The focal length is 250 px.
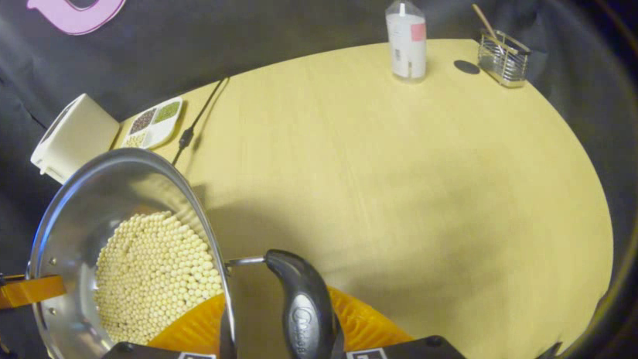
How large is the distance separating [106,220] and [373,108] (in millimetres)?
396

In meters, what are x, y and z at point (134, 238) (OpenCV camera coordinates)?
(-0.181, 0.068, 0.189)

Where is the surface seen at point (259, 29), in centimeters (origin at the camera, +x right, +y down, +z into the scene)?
(-10.4, -35.0, 40.7)

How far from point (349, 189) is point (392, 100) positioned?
195mm

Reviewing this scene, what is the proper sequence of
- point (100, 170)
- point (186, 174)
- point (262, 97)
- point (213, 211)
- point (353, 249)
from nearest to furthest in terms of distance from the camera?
1. point (100, 170)
2. point (353, 249)
3. point (213, 211)
4. point (186, 174)
5. point (262, 97)

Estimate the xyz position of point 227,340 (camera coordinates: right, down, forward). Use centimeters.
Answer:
(-3.4, 7.5, 7.6)

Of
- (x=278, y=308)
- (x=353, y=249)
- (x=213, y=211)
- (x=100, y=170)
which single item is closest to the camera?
(x=100, y=170)

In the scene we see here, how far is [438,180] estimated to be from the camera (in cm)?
27.8

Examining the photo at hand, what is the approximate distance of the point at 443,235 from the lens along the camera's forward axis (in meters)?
0.240

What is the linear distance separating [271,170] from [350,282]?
189mm

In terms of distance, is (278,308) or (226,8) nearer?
(278,308)

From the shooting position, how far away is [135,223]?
0.196m

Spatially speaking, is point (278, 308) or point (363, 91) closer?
point (278, 308)

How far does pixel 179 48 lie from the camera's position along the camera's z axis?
1.284 feet

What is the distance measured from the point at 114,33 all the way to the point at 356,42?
0.532 m

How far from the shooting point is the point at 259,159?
0.339 meters

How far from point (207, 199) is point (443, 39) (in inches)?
26.19

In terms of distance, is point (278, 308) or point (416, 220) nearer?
point (278, 308)

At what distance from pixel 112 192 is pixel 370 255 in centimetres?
27.4

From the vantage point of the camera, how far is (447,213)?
253mm

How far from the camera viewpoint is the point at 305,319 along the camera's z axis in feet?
0.308

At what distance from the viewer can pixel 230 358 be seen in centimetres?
6.5

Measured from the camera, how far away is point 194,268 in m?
0.169
